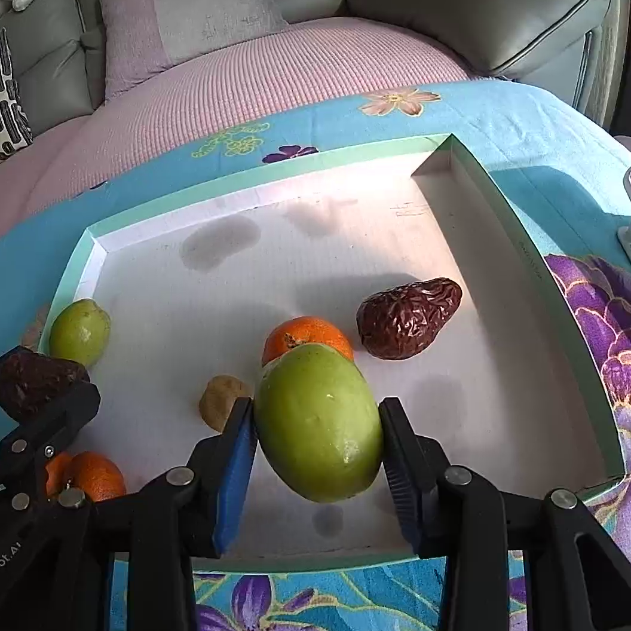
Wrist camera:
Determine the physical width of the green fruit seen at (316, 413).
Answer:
3.5 centimetres.
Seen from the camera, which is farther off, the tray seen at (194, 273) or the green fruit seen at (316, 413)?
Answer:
The tray.
